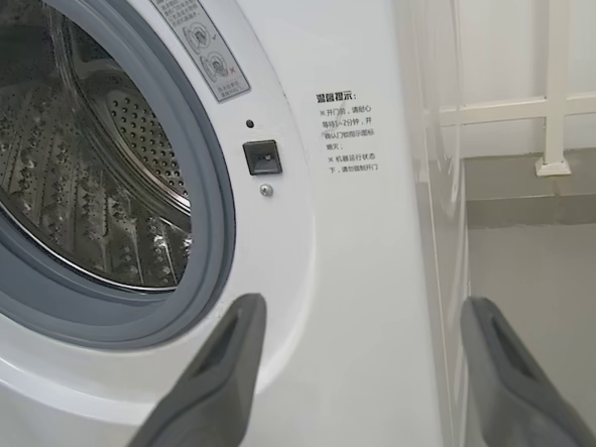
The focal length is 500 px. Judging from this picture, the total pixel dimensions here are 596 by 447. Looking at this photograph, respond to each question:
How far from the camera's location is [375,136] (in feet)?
0.852

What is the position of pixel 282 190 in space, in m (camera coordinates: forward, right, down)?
(0.314, -0.009, -0.021)

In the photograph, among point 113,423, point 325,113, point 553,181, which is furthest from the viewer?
point 553,181

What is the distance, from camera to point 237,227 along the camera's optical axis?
1.127ft

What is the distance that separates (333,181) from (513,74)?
90.0 cm

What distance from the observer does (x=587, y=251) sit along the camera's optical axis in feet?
2.950

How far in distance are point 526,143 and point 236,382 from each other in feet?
3.749

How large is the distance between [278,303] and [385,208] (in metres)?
0.126

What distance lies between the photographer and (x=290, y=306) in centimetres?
35.8

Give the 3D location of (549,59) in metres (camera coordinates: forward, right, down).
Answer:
(0.934, 0.495, -0.326)

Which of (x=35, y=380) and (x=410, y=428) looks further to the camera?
(x=35, y=380)

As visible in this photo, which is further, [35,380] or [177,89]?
[35,380]

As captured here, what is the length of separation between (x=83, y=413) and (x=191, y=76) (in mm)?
356

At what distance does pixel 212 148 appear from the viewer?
0.320 m

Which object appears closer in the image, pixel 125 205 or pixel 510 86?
pixel 125 205

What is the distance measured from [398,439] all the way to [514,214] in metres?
0.770

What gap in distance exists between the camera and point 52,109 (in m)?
0.675

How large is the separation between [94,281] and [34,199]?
18.0cm

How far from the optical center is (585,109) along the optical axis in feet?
3.169

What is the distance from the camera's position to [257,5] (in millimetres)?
247

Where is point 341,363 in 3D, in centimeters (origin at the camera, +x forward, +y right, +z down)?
(34.9, 3.1, 9.9)

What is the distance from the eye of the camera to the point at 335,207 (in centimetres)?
28.8

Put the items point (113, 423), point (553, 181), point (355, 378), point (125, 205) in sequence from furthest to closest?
point (553, 181) → point (125, 205) → point (113, 423) → point (355, 378)
